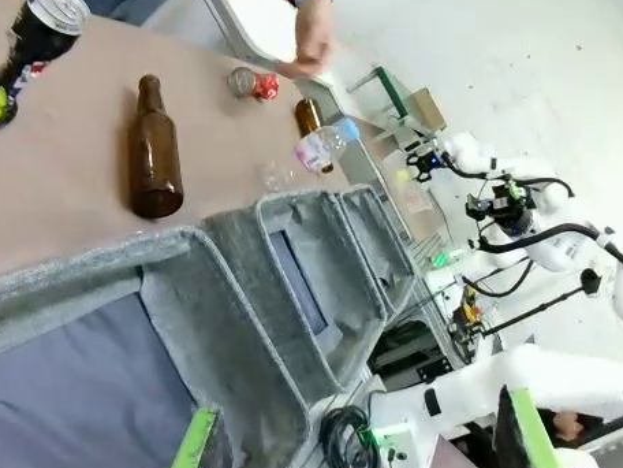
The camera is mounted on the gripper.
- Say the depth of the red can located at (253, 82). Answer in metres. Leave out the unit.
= 0.841
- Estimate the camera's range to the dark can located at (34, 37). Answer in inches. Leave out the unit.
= 12.3
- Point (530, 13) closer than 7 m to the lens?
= yep
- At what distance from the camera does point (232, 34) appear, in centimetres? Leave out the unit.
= 111.3
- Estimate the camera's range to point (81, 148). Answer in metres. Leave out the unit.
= 0.461
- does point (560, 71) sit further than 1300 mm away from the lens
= yep
